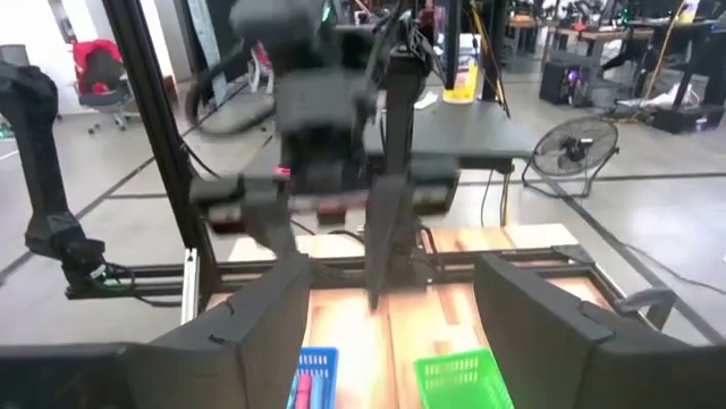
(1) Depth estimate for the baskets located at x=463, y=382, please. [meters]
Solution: 0.5
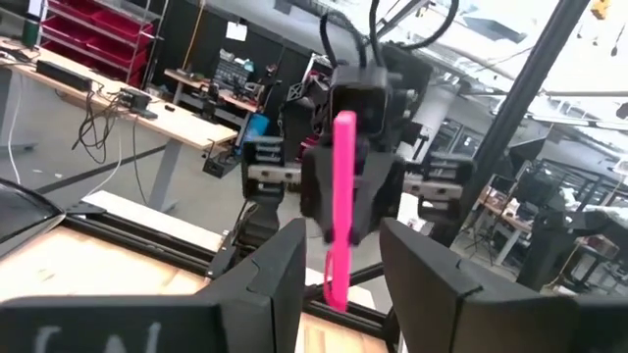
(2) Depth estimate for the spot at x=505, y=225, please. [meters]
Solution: 5.1
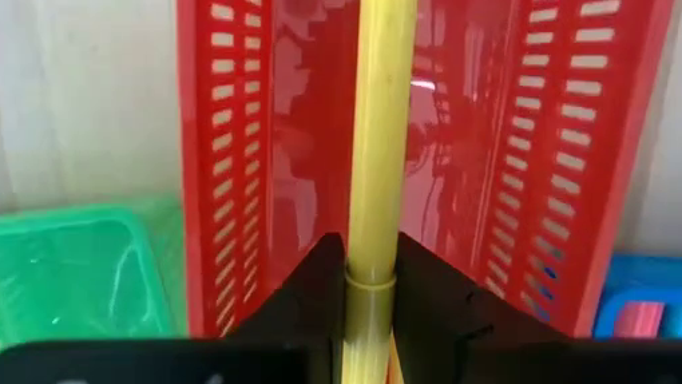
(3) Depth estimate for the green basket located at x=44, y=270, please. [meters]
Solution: 0.2
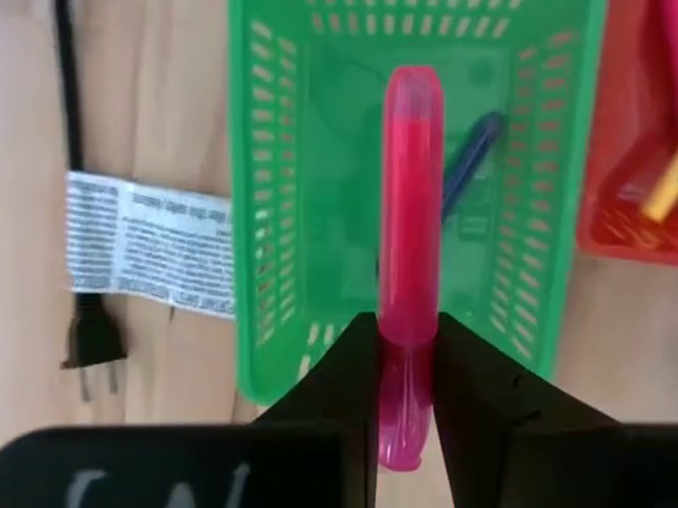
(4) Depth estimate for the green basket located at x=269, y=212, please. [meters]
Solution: 0.2
